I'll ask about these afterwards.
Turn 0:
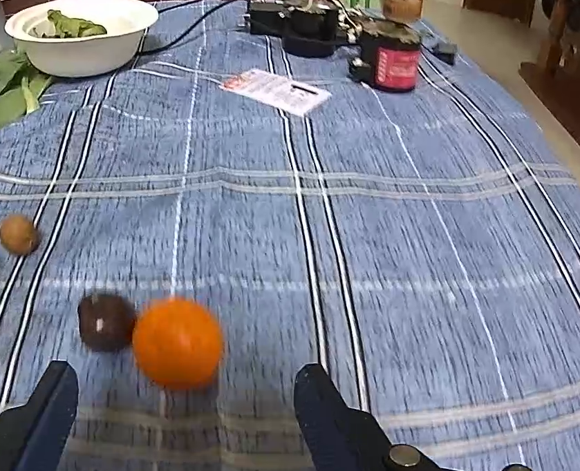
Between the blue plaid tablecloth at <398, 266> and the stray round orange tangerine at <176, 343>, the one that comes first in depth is the stray round orange tangerine.
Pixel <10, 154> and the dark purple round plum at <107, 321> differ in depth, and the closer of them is the dark purple round plum at <107, 321>.
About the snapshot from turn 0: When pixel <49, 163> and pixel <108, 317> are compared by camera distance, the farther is pixel <49, 163>.
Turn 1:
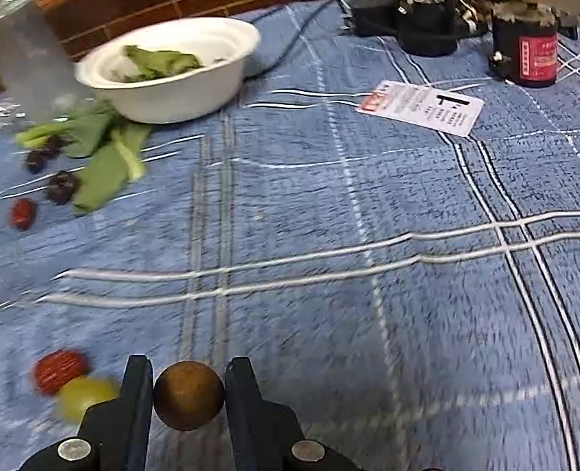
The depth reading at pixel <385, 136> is 264 mm.
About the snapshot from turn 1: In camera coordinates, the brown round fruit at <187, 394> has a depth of 107 mm.
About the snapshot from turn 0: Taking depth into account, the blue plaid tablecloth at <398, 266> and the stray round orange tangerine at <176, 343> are 124 mm apart.
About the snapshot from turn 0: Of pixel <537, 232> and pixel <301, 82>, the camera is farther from pixel <301, 82>.
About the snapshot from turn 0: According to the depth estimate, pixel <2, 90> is 327 mm from the camera.
